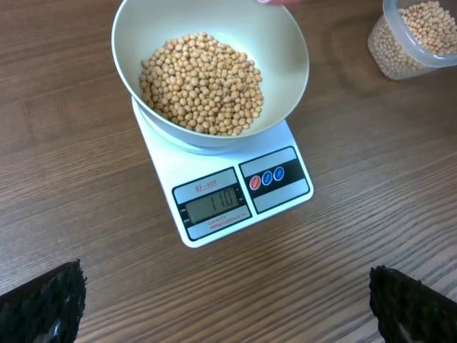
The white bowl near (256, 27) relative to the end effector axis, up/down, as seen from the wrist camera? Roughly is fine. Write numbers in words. Up seven centimetres
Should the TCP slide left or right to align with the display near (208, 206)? Left
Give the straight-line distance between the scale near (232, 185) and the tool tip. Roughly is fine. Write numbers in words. Twenty-two centimetres
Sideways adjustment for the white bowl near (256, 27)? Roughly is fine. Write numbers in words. Right two centimetres
